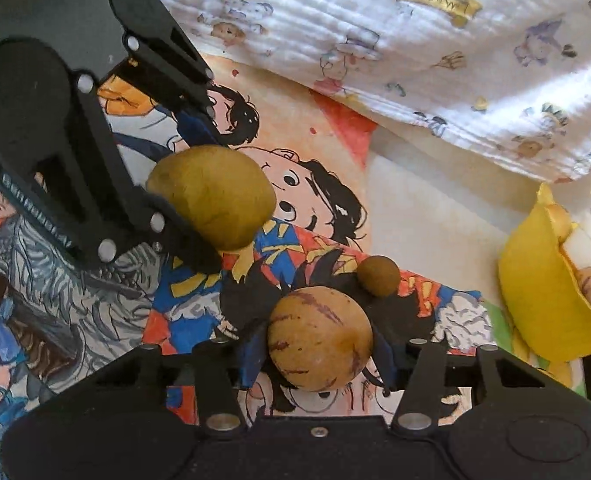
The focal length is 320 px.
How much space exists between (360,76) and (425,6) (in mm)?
86

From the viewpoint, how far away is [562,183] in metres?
0.290

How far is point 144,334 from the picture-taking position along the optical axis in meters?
0.138

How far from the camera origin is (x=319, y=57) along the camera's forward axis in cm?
23.5

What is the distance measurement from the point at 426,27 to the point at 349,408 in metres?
0.266

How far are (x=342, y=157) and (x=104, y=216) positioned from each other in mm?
234

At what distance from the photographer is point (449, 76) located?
23.4cm

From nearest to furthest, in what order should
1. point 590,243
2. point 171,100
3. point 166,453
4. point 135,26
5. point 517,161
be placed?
point 166,453, point 135,26, point 171,100, point 590,243, point 517,161

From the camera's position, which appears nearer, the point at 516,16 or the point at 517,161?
the point at 516,16

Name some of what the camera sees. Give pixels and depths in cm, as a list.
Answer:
- printed curtain (447, 36): 19.6 cm

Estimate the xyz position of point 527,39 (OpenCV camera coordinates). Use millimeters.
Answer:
(194, -177, 186)

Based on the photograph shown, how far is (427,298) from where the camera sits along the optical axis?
246 millimetres

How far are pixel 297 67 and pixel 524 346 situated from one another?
14.17 inches

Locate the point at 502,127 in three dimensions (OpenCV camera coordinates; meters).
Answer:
(0.195, -0.110, 0.252)

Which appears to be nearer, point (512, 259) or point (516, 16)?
point (516, 16)

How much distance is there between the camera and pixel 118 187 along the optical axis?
4.07 inches

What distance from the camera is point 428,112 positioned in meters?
0.268

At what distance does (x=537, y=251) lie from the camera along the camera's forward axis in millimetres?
250
